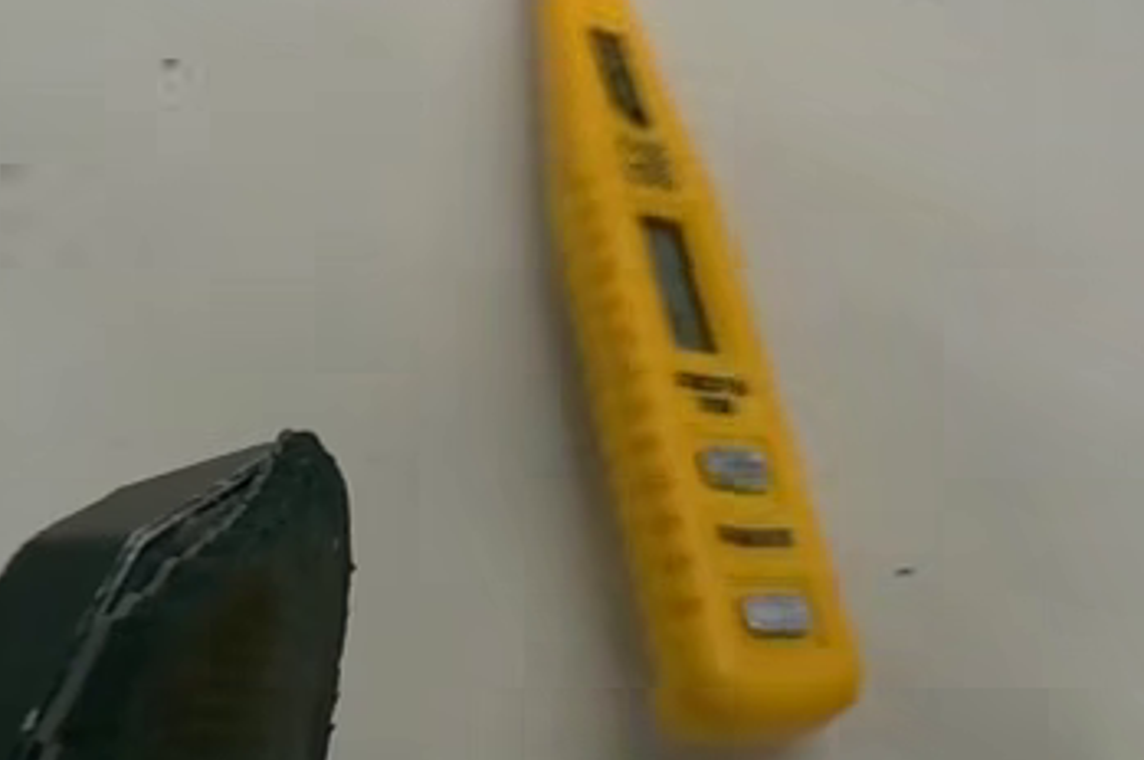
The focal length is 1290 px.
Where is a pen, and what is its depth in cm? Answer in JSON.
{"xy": [673, 312], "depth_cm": 11.9}
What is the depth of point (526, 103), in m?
0.135
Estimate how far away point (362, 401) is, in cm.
11.5
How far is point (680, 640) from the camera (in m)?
0.103
